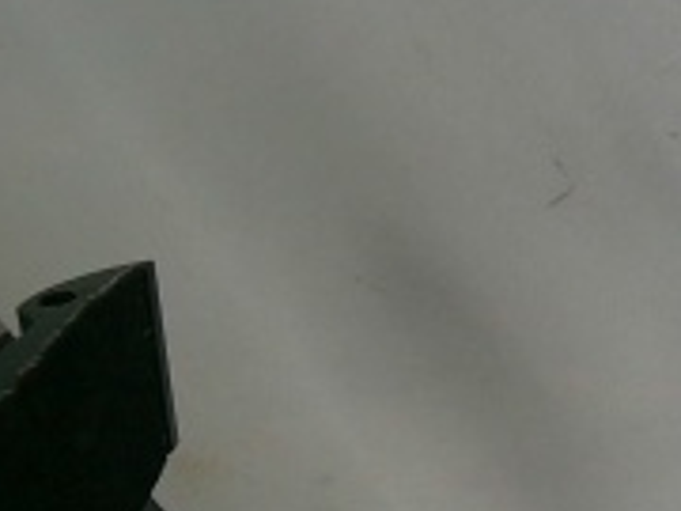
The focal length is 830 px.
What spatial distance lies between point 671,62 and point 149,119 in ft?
0.30

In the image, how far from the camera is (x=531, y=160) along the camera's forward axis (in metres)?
0.14

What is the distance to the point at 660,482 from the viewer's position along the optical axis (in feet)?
0.52

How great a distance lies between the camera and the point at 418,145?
144 millimetres

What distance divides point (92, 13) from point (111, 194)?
1.20 inches

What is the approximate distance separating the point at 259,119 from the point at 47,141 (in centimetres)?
3.7

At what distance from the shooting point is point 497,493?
0.16 meters

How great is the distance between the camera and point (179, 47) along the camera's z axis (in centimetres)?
14.4

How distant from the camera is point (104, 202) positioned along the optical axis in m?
0.15

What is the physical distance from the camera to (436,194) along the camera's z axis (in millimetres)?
146

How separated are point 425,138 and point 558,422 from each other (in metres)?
0.06

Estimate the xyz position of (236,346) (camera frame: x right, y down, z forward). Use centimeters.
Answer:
(-1.9, 1.7, 15.7)

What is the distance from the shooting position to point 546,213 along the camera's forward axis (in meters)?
0.14

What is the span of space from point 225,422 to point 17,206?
0.176ft

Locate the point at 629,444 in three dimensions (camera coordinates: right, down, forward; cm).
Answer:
(5.7, 3.7, 15.6)

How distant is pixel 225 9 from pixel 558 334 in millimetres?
82

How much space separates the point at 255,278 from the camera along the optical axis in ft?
0.50

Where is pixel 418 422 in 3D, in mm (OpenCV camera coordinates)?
(15, 32, 158)
